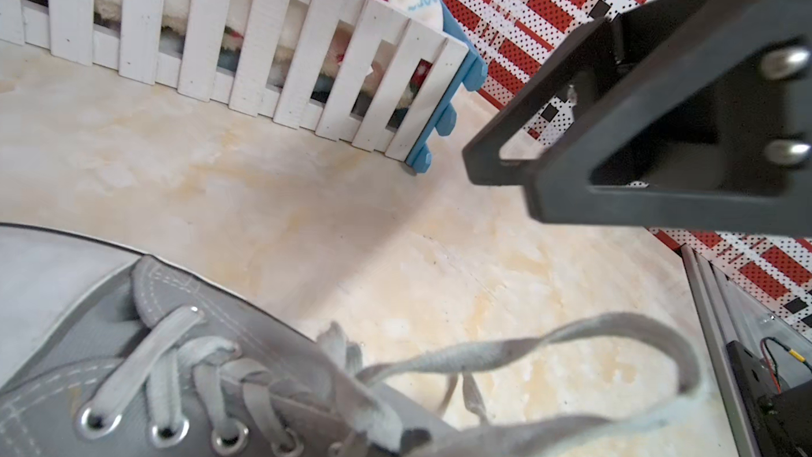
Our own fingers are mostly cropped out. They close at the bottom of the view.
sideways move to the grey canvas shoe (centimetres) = left 8
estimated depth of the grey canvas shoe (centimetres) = 10
